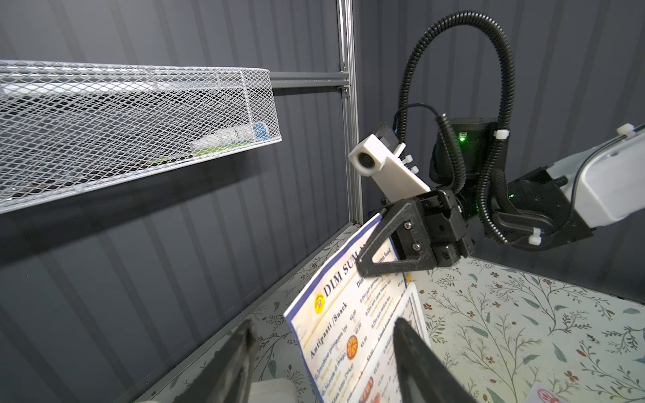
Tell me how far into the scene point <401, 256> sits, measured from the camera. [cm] 22 cm from the camera.
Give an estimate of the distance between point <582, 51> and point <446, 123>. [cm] My estimate is 48 cm.
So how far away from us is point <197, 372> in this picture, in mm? The depth is 66 mm.
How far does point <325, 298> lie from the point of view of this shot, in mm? Looks like 158 mm.
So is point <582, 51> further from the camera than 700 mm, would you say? no
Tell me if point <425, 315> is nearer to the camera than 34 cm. no
